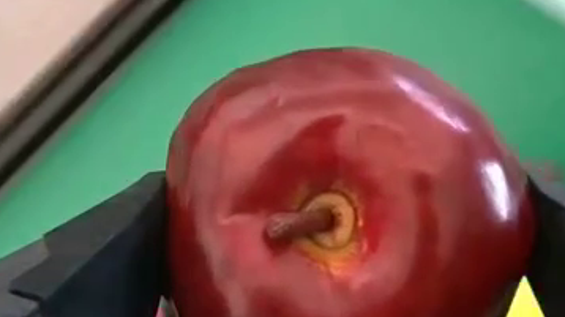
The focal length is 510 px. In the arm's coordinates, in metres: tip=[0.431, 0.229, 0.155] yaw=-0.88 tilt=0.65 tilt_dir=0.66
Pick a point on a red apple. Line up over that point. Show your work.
Red apple: pixel (349, 221)
Where the gripper would land: (343, 206)
Error right in the image ~ -0.002 m
Error up in the image ~ -0.007 m
Image right, in the arm's axes = (cos(yaw), sin(yaw)) = (cos(-0.88), sin(-0.88)) = (0.637, -0.771)
Image up, in the arm's axes = (-sin(yaw), cos(yaw)) = (0.771, 0.637)
Move = error right * image right + error up * image up = -0.002 * (0.637, -0.771) + (-0.007) * (0.771, 0.637) = (-0.007, -0.003) m
Target = tip + move = (0.431, 0.229) + (-0.007, -0.003) = (0.424, 0.226) m
Distance to move = sqrt((-0.007)**2 + (-0.003)**2) = 0.008 m
Lined up already (within 0.02 m)? 0.008 < 0.02, so yes
